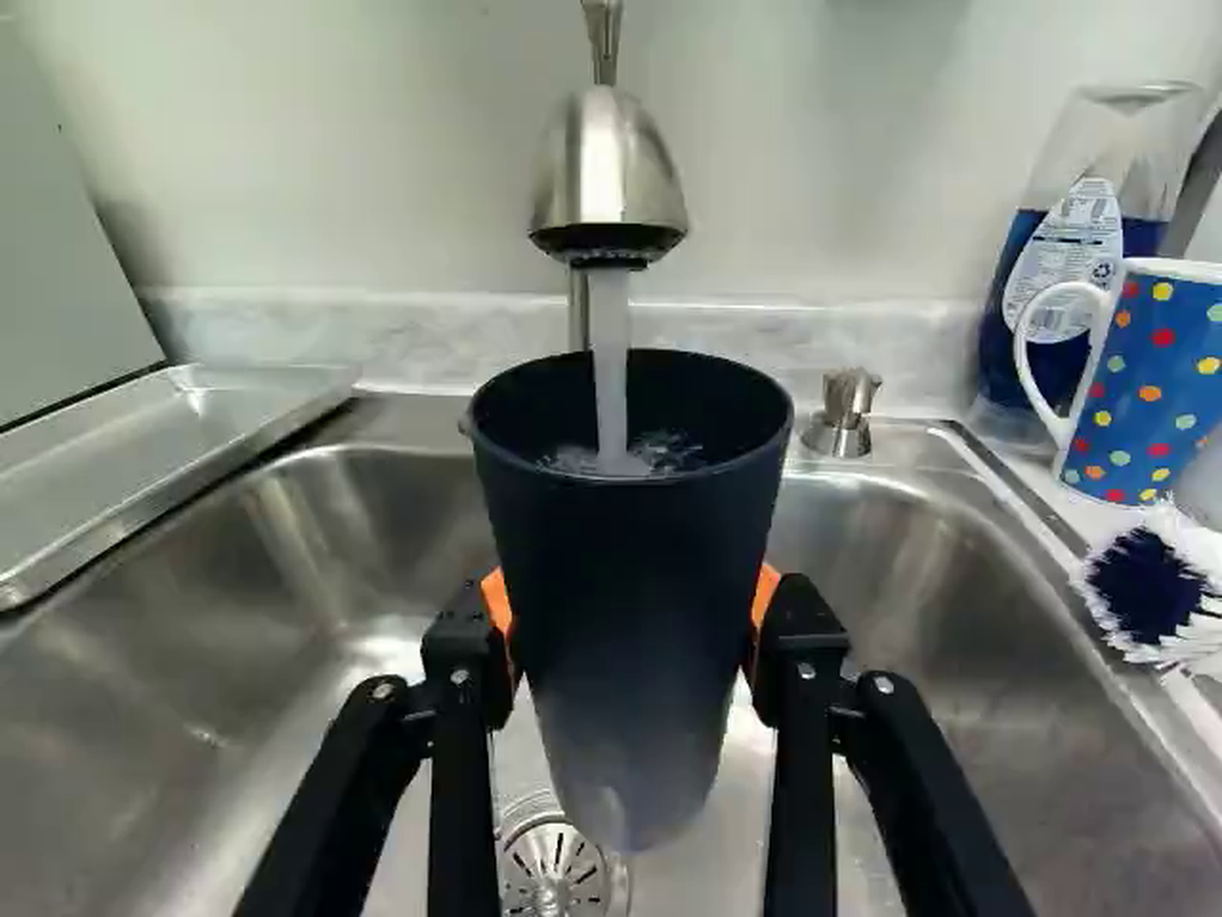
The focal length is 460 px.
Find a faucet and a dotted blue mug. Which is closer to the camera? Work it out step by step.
Faucet: pixel (608, 195), depth ≈ 12.6 cm
Dotted blue mug: pixel (1148, 402), depth ≈ 25.9 cm
Comparison: 12.6 < 25.9
Closer to the camera: faucet
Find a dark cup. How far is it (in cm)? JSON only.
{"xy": [631, 572], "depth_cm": 8.7}
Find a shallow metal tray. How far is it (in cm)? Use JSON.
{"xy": [107, 463], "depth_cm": 34.6}
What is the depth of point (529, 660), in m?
0.116
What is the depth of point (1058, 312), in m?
0.306
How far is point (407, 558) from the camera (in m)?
0.409
